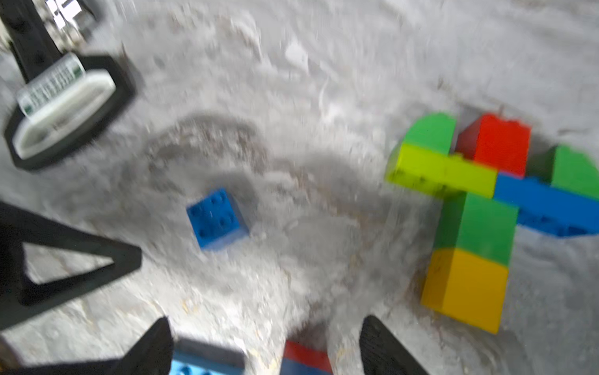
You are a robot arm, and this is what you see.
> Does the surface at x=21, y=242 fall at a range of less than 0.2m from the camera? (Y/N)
Y
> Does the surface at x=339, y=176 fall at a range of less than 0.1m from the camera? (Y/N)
N
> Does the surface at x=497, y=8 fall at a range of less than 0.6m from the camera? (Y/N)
Y
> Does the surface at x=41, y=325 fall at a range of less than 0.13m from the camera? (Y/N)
N
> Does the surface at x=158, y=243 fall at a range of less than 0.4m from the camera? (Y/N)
Y
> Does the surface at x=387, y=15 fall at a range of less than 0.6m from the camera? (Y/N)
Y
